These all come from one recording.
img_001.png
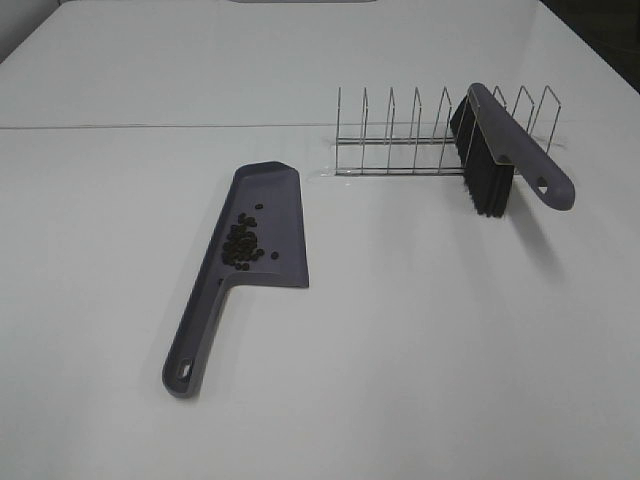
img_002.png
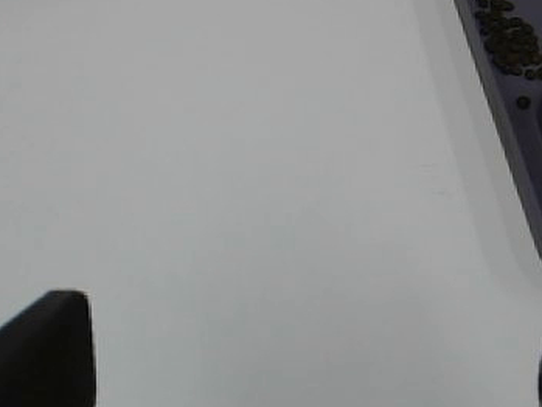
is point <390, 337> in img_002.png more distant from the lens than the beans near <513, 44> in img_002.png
nope
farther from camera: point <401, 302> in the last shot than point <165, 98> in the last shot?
nope
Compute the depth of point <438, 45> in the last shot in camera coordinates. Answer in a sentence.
From the lens, point <438, 45> in the last shot is about 52 centimetres away.
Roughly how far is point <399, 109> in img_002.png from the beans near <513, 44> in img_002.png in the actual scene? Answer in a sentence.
The beans near <513, 44> in img_002.png lies at a distance from point <399, 109> in img_002.png of about 10 centimetres.
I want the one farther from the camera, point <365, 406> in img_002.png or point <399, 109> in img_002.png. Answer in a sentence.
Seen from the camera, of point <365, 406> in img_002.png and point <399, 109> in img_002.png the further one is point <399, 109> in img_002.png.
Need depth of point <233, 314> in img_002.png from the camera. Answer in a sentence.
In camera coordinates, point <233, 314> in img_002.png has a depth of 41 centimetres.
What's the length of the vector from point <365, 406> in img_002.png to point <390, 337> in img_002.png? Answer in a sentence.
From point <365, 406> in img_002.png to point <390, 337> in img_002.png it is 4 centimetres.
